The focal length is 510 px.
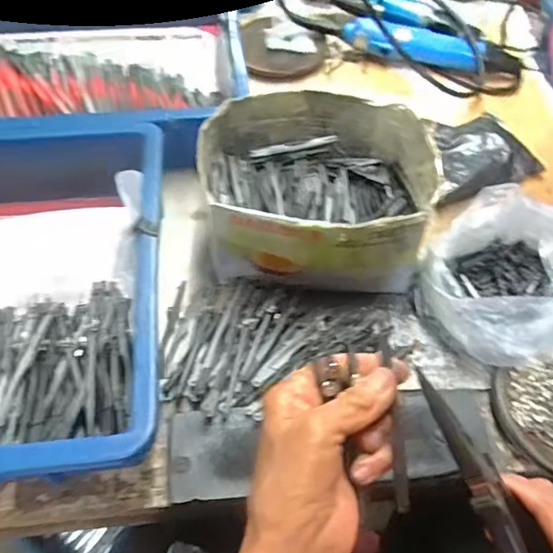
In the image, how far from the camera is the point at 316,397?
27.1cm

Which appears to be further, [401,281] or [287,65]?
[287,65]

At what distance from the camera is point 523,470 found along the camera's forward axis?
0.347 meters

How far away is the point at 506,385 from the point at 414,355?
68 mm

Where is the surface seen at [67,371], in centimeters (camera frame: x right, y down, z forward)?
(-13.6, 6.2, 33.1)

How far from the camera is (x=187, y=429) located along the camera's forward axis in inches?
13.75

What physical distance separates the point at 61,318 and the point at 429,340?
0.274 m

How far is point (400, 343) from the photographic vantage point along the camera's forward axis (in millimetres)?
401

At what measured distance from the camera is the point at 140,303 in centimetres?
33.2

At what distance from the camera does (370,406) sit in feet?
0.830

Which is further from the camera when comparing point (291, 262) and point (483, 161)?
point (483, 161)

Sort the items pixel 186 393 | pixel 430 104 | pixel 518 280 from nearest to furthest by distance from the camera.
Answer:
pixel 186 393 < pixel 518 280 < pixel 430 104

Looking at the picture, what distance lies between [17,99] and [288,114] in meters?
0.248

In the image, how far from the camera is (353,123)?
452mm

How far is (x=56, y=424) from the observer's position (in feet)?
1.037

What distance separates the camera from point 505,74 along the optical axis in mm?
604

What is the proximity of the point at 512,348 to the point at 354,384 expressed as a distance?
0.162 m

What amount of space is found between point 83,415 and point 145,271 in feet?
0.330

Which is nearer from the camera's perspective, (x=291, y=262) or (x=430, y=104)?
(x=291, y=262)

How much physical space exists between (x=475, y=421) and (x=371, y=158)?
243mm

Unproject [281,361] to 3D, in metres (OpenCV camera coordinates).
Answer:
(0.004, 0.063, 0.374)

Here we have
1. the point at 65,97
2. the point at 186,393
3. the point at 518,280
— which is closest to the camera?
the point at 186,393

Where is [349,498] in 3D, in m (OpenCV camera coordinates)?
(0.037, 0.111, 0.254)
